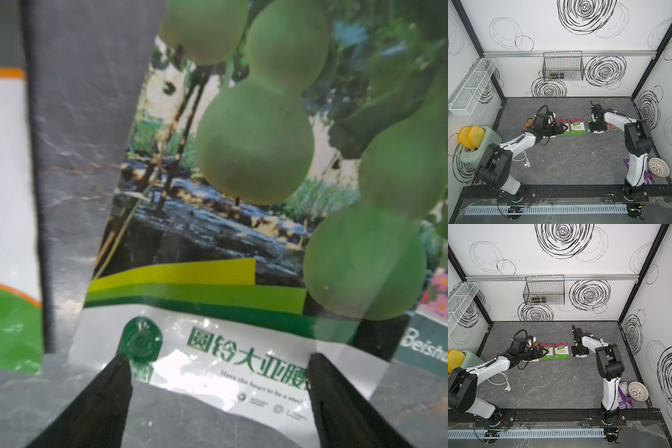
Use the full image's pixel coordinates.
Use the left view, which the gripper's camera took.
> quick check: the green-fruit packet at (257, 155) left or right of the tool tip
Tell me briefly.
Right.
> Estimate how much forward motion is left before the fingertips come level with the green-fruit packet at (257, 155). [inches] Round it. Tell me briefly.
Around 1 inch to go.
